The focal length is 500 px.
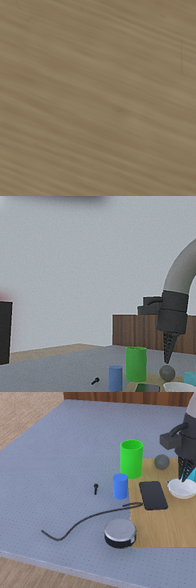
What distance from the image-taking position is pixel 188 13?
9.01 inches

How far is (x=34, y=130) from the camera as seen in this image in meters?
0.239

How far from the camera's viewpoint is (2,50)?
0.239 meters

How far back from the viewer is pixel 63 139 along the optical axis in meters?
0.238

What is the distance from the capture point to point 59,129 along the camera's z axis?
238 mm

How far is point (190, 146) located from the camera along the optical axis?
0.231m
